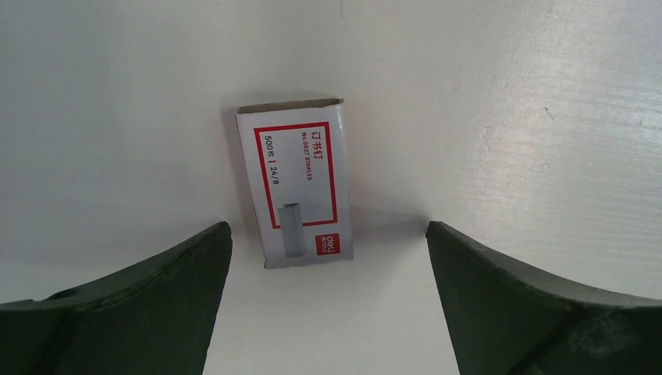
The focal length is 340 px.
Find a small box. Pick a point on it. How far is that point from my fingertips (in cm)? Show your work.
Where the fingertips would meet: pixel (328, 229), depth ≈ 14.9 cm
Small box: pixel (290, 132), depth ≈ 12.0 cm
Ahead = object depth − fingertip depth = 12.0 − 14.9 = -2.9 cm
Right of the fingertips ≈ -1.3 cm
Down from the fingertips ≈ -3.8 cm
Straight-line distance = √(ahead² + right² + down²) = √((-2.9)² + (-1.3)² + (-3.8)²) = 5.0 cm
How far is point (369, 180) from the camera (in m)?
0.142
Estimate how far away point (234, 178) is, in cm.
14.1
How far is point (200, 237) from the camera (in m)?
0.119
